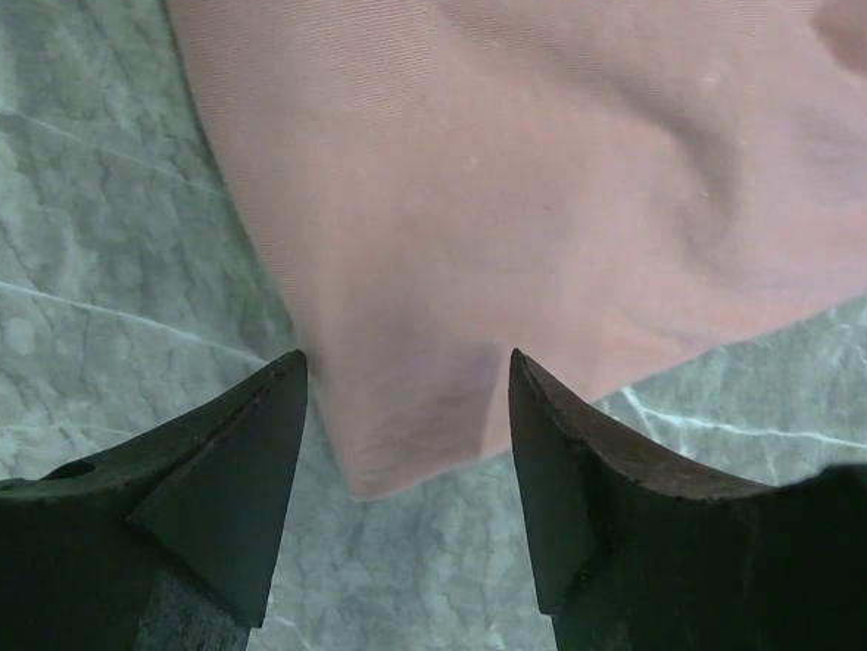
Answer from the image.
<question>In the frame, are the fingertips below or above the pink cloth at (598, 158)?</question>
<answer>below</answer>
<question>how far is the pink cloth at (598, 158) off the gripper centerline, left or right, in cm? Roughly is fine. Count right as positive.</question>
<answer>5</answer>
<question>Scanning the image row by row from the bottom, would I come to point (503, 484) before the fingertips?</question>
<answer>yes</answer>
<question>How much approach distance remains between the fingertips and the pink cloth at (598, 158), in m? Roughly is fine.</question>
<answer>0.05</answer>
